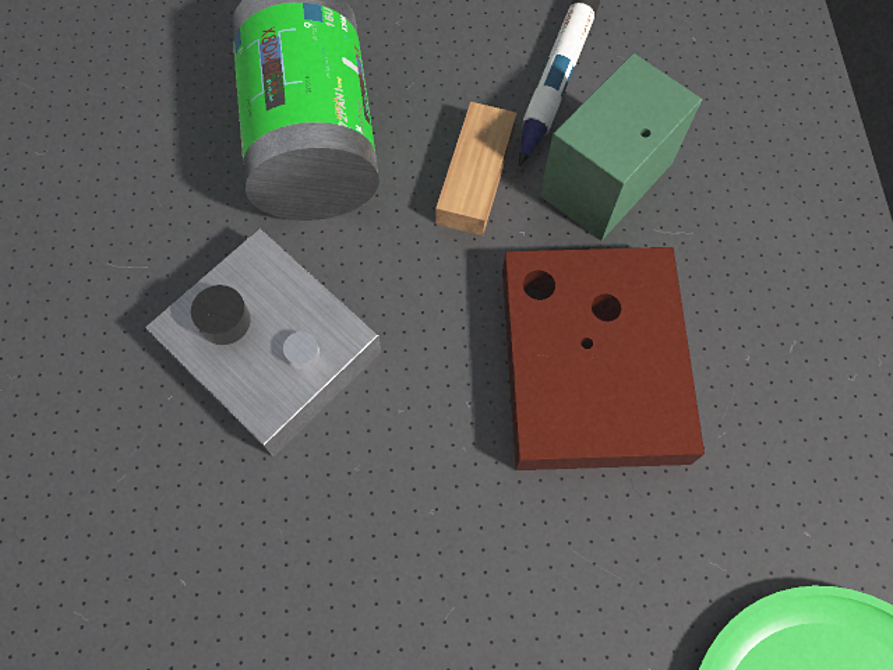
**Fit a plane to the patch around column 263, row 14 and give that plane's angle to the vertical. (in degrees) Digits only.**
67

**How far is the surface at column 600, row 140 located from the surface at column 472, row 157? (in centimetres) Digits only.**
7.8

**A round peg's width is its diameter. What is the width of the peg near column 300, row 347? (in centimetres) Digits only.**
1.7

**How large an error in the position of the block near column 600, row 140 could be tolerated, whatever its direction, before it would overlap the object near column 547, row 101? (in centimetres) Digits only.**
1.7

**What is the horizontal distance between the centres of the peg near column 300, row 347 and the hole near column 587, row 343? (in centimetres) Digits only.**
14.1

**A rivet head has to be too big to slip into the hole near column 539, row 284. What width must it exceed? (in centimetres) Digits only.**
1.7

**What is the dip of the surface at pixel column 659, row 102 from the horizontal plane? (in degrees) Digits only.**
0

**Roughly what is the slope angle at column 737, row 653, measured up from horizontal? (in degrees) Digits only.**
20

